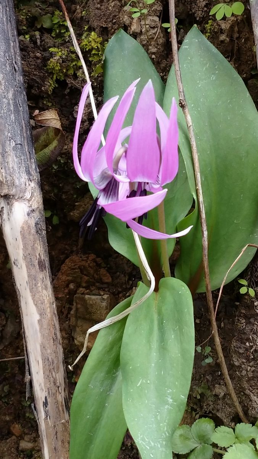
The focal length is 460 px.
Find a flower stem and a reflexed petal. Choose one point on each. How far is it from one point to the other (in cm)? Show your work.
Flower stem: at (163, 241), depth ~ 23.9 cm
Reflexed petal: at (144, 140), depth ~ 17.5 cm
Difference in the image plane ~ 4.2 cm
Depth difference = 23.9 - 17.5 = 6.4 cm
Straight-line distance = sqrt(difference in the image plane**2 + depth difference**2) = sqrt(4.2**2 + 6.4**2) = 7.7 cm
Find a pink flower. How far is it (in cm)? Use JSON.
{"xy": [129, 161], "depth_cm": 17.9}
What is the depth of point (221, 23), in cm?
29.2
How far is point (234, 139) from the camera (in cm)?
24.9
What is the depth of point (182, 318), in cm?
22.3
